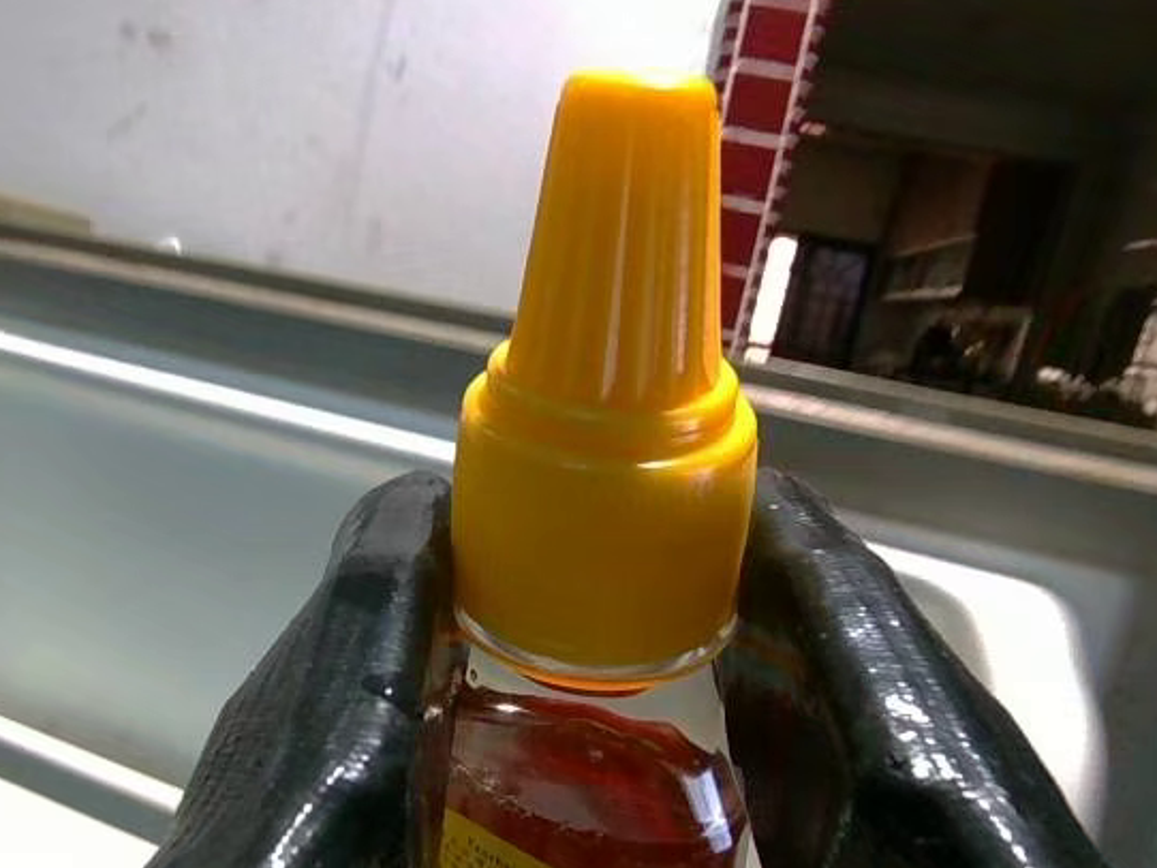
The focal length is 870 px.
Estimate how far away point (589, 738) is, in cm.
8.2
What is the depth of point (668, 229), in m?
0.067
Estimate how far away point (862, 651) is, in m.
0.064
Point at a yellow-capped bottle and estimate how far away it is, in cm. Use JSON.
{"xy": [606, 454], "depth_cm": 6.9}
